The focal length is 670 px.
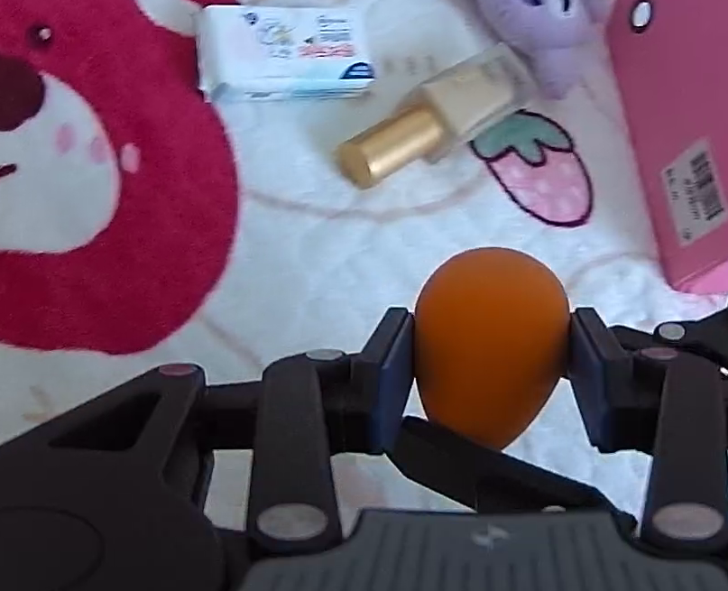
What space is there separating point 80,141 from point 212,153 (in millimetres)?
58

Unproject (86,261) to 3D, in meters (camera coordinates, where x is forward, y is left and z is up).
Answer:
(0.244, 0.107, 0.009)

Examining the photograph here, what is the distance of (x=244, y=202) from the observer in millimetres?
278

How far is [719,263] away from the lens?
12.09 inches

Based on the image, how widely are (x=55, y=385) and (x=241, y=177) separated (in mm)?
118

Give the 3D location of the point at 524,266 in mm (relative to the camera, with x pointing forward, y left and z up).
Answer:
(145, -35, 6)

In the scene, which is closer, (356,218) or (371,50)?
(356,218)

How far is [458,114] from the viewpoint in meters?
0.30

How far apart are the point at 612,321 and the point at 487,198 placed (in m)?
0.09

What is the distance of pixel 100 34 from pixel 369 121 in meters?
0.14

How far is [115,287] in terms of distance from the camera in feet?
0.81

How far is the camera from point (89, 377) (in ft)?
0.76

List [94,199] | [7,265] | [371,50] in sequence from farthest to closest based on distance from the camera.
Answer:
[371,50] → [94,199] → [7,265]

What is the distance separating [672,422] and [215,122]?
0.25m

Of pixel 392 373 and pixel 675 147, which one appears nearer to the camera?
pixel 392 373

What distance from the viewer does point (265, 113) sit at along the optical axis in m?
0.30

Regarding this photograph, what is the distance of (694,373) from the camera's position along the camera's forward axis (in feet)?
0.31

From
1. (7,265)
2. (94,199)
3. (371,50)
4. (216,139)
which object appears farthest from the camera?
(371,50)

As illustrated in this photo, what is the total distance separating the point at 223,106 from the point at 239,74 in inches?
0.75

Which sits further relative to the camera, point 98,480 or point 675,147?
point 675,147

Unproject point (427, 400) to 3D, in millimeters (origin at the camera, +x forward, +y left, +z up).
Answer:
(148, -13, -23)

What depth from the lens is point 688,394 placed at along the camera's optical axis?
8.7cm

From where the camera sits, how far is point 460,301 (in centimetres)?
14.3
